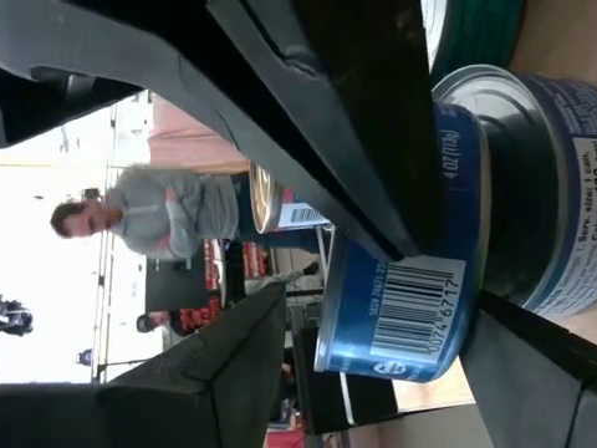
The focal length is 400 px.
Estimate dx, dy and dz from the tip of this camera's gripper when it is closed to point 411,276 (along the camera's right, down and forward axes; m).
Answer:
(0.005, -0.009, -0.022)

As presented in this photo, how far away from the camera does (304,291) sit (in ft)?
10.891

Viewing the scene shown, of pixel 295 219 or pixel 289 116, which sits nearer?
pixel 289 116

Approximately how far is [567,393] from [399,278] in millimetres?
37

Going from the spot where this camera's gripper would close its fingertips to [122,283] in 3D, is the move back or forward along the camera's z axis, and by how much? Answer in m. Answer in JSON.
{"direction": "forward", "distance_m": 4.019}

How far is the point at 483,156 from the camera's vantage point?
8.9 cm

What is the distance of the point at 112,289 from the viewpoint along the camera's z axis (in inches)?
160.66

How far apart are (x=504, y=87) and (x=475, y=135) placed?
0.108 ft

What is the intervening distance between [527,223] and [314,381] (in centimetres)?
238.4

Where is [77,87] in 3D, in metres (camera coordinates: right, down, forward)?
(-0.065, -0.040, 0.125)

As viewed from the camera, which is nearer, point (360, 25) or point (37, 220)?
point (360, 25)

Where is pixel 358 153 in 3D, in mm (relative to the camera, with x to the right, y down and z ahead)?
(10, -11, 65)

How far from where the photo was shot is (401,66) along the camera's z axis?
0.218 feet

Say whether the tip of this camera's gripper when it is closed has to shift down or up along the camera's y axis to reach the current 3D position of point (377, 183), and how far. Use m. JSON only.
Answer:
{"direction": "up", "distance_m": 0.027}

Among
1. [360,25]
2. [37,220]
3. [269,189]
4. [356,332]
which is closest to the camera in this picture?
[360,25]

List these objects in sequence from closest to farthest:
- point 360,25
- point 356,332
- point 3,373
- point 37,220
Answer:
1. point 360,25
2. point 356,332
3. point 3,373
4. point 37,220

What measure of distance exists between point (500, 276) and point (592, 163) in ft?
0.124

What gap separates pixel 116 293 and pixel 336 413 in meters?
2.716

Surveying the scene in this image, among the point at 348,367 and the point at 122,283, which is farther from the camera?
the point at 122,283

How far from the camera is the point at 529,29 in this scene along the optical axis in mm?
140

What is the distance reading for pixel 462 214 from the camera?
86mm

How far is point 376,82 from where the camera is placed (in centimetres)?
6.4

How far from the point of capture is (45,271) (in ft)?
12.985

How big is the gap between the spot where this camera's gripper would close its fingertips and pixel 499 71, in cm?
7.6

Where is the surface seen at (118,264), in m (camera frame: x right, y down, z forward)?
(-1.781, 0.404, 4.167)

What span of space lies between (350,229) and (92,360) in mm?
4421

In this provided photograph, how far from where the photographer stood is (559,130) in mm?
96
